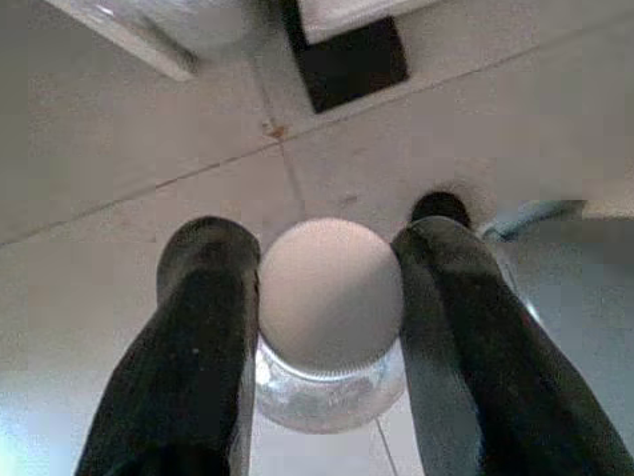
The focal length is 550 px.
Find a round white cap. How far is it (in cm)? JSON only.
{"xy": [329, 287], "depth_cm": 9.1}
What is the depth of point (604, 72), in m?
0.585
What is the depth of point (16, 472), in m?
0.723
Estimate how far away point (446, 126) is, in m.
0.602
